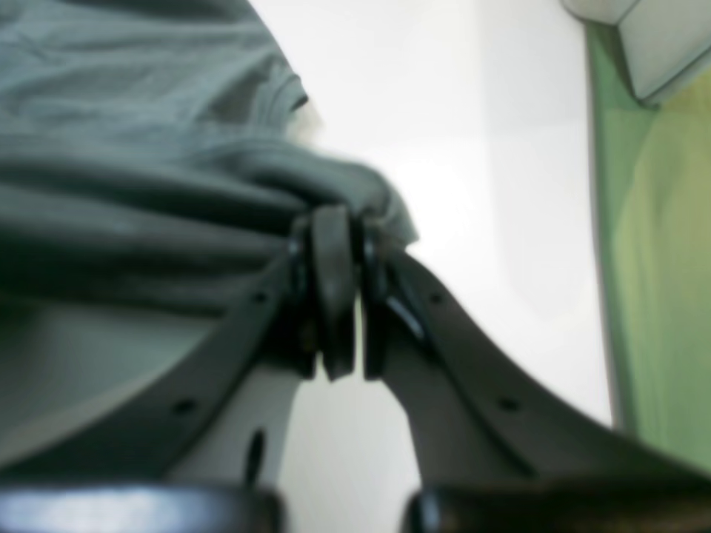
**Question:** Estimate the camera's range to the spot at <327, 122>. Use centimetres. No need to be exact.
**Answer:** 30 centimetres

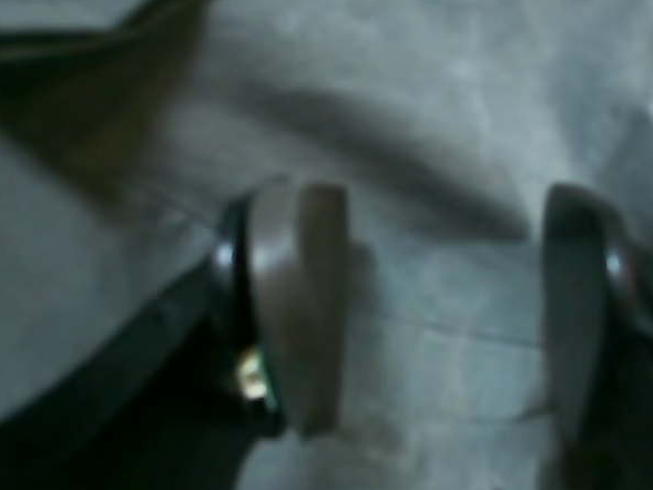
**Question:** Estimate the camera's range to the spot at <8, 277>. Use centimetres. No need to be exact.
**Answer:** 13 centimetres

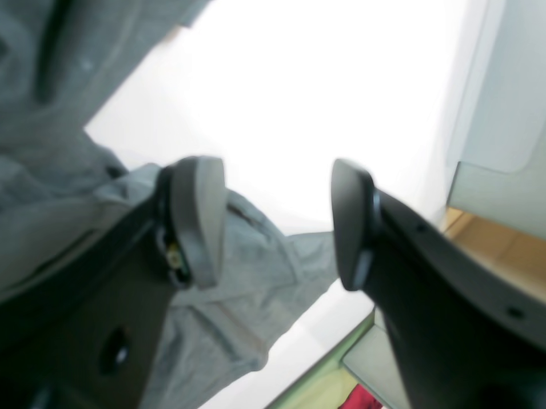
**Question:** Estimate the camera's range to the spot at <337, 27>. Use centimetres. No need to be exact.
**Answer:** 26 centimetres

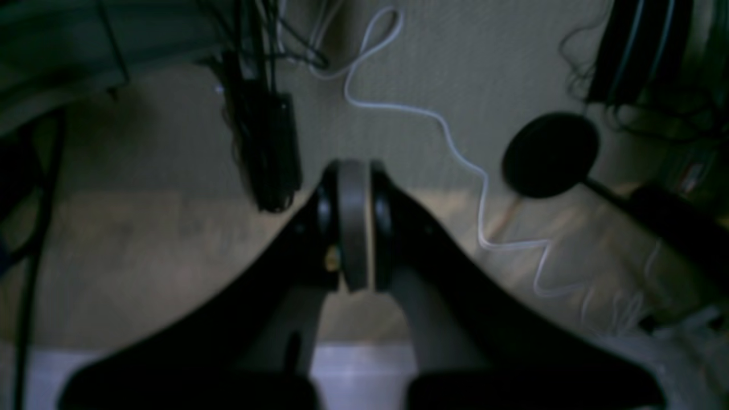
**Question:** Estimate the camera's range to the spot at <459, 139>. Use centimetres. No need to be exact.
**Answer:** 66 centimetres

